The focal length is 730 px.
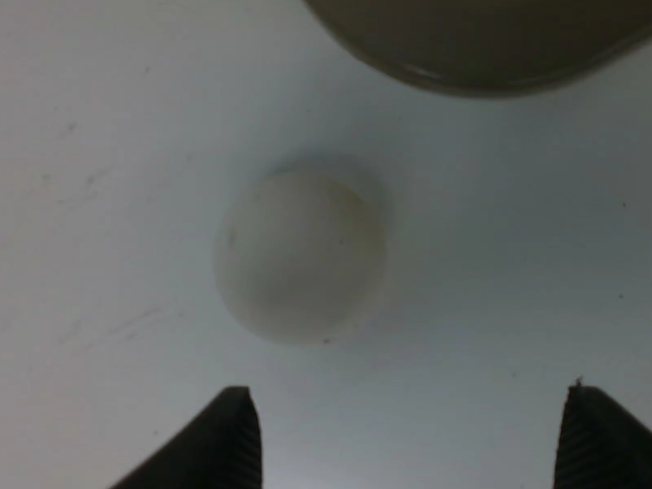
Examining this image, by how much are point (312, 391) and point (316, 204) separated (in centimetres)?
4.8

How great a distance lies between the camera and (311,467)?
18.5cm

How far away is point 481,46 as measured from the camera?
0.342 feet

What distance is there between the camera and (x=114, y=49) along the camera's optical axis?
20.3cm

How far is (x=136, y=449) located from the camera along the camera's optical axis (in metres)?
0.189

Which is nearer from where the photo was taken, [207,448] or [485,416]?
[207,448]

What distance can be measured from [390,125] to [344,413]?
0.248ft

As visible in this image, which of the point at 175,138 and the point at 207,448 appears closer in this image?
the point at 207,448

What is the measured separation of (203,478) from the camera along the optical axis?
0.090 meters

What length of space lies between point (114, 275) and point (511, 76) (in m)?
0.126

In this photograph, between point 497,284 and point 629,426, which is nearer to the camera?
point 629,426

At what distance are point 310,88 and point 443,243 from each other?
0.178ft

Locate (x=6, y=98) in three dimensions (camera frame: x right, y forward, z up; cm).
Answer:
(-8.3, 20.3, 3.8)

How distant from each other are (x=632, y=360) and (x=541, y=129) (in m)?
0.064

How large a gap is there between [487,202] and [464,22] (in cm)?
8.9

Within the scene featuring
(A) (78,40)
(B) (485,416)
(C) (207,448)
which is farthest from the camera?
(A) (78,40)

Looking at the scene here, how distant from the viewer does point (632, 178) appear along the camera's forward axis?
0.609 ft

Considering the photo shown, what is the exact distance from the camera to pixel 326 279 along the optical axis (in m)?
0.190

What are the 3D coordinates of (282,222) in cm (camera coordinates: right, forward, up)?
(-1.1, 19.2, 0.6)

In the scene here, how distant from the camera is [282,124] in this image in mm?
195

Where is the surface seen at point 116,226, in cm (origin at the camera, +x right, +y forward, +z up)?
(-5.4, 19.7, 0.5)

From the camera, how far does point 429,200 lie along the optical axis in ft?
0.623

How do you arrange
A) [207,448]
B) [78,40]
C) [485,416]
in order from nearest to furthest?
[207,448]
[485,416]
[78,40]
